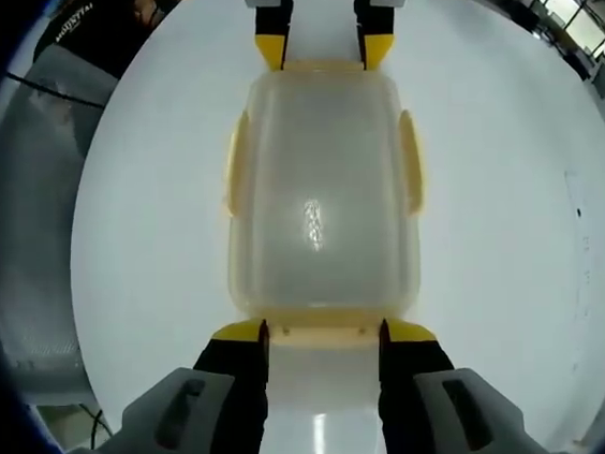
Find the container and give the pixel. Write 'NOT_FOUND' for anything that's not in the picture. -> (322, 198)
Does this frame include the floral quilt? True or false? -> False.
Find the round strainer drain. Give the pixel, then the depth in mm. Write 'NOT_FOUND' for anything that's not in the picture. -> NOT_FOUND
